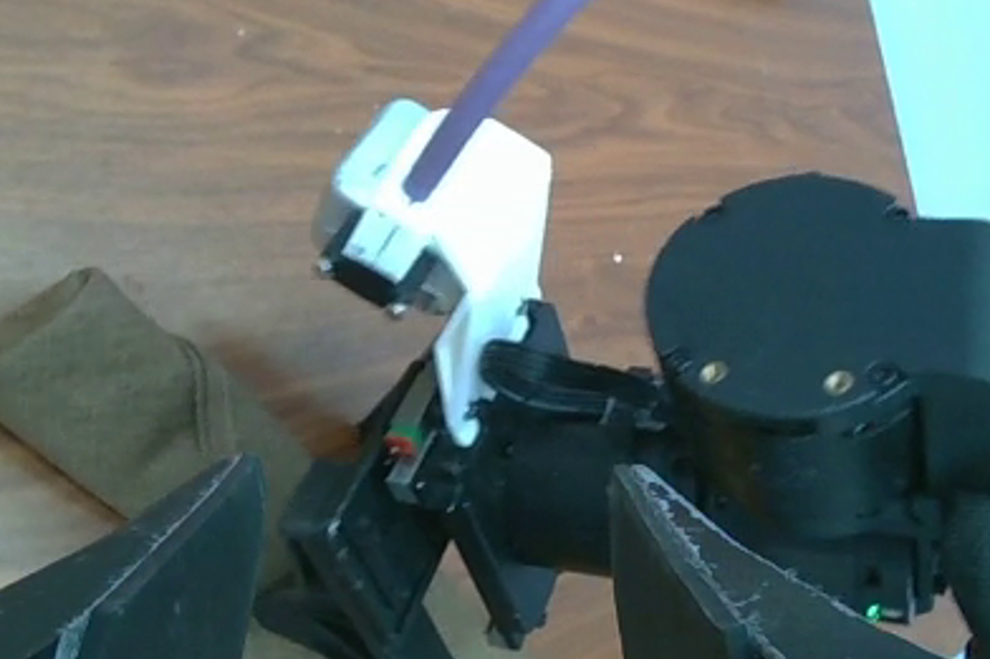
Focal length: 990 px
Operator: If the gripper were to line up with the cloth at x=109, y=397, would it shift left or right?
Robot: left
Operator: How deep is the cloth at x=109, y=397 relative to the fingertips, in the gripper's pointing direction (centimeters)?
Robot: 11.4
